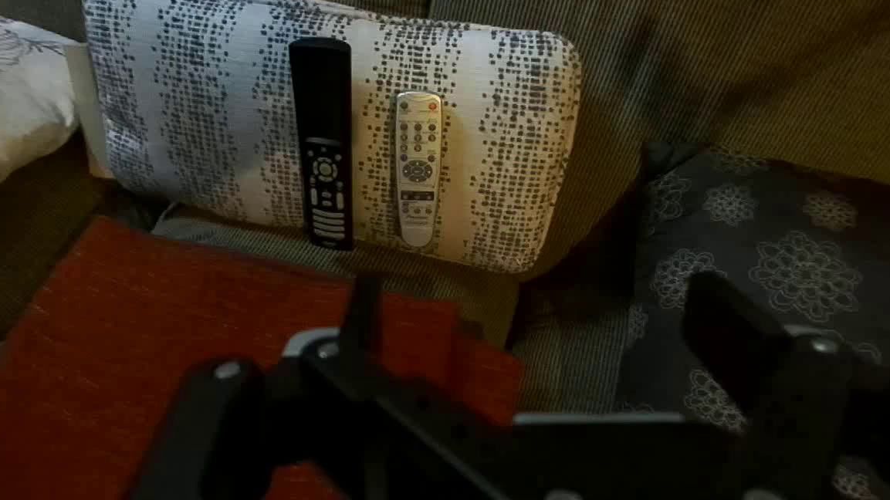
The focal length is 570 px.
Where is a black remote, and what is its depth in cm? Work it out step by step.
Position in the image: (323, 153)
Endpoints: (319, 37), (322, 247)
Apparent size = √((322 − 319)² + (247 − 37)²) = 210 px
True size ≈ 22.8 cm
Depth = focal length × true size / apparent size = 570 × 22.8 / 210 = 61.9 cm
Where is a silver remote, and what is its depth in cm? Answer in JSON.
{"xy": [418, 168], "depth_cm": 57.9}
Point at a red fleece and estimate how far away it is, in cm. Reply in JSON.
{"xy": [164, 338], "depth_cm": 55.5}
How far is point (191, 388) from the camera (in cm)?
10.1
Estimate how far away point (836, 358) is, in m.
0.112
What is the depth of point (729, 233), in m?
0.614
